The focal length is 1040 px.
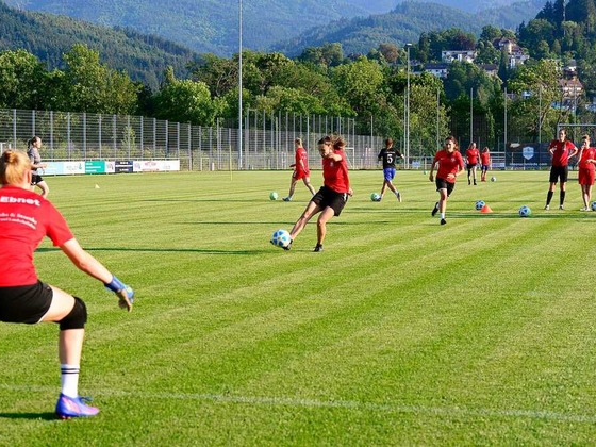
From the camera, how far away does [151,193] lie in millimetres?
35219

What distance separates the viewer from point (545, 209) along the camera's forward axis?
26.0 m

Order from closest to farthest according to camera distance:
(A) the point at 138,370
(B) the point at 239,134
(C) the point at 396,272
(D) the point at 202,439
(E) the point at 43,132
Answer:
(D) the point at 202,439, (A) the point at 138,370, (C) the point at 396,272, (E) the point at 43,132, (B) the point at 239,134

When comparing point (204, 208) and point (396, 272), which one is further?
point (204, 208)

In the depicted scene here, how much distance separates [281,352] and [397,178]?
48.4 meters

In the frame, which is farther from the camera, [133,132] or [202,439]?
[133,132]

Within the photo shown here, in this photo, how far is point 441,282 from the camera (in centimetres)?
1238

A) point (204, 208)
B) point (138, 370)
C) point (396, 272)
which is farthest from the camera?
point (204, 208)

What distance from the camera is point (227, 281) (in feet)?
40.6

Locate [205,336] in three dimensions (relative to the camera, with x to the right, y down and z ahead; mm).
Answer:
(-797, 981, 8969)

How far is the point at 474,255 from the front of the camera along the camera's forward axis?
15.2 m

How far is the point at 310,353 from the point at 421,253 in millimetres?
7445

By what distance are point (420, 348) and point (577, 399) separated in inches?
71.5

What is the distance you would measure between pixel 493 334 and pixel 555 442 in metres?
3.12

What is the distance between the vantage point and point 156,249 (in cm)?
1596

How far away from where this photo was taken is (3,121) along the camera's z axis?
52.7 metres

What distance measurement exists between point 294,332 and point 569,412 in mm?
3121

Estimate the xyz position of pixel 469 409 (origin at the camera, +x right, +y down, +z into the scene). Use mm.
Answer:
(1111, 1200, 6695)

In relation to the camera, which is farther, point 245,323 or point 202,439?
point 245,323

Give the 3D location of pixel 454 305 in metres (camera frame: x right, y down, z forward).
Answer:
(1.61, 0.85, 10.64)

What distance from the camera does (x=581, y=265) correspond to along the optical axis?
14094 millimetres

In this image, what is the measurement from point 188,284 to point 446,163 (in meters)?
10.7

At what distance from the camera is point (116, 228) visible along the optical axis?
20.0 m
